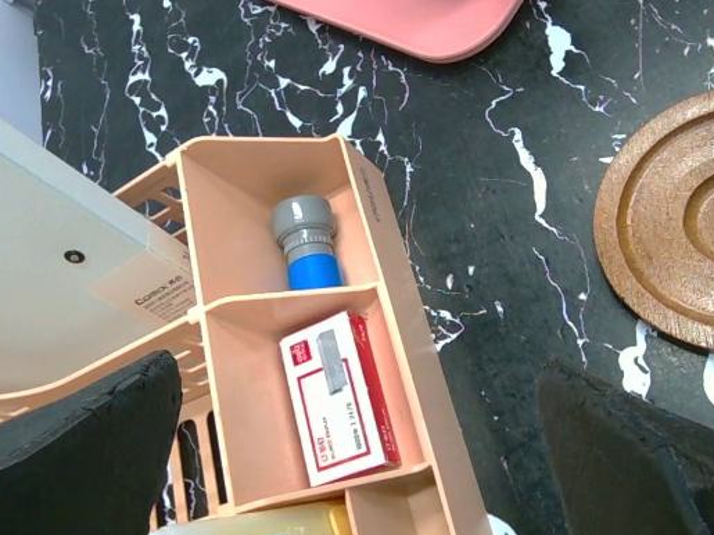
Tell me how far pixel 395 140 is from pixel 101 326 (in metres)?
0.18

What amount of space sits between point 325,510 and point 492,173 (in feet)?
0.57

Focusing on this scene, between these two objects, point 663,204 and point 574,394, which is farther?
point 663,204

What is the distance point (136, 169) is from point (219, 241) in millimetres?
196

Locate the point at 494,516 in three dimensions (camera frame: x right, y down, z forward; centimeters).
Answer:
(5.9, 10.6, 25.0)

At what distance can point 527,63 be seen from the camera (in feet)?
0.99

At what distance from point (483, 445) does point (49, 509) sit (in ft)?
0.67

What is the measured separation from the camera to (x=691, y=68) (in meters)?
0.26

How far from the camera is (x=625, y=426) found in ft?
0.32

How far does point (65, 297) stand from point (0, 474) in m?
0.21

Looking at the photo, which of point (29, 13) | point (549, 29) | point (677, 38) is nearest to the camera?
point (677, 38)

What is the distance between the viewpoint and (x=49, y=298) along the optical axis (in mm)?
268

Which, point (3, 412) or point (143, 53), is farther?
point (143, 53)

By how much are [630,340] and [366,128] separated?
18.1cm

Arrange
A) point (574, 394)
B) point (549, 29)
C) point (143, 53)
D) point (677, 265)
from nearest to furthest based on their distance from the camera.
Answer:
point (574, 394), point (677, 265), point (549, 29), point (143, 53)

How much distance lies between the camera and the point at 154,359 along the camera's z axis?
136 millimetres

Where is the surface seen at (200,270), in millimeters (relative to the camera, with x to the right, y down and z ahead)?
(-65, 2, 252)

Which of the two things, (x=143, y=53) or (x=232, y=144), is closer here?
(x=232, y=144)

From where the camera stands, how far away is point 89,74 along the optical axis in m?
0.50

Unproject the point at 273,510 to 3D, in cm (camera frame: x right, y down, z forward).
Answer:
(-3.0, 8.7, 21.0)

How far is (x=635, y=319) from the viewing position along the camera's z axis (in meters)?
0.24

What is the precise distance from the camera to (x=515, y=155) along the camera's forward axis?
0.957 feet

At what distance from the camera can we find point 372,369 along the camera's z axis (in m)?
0.26
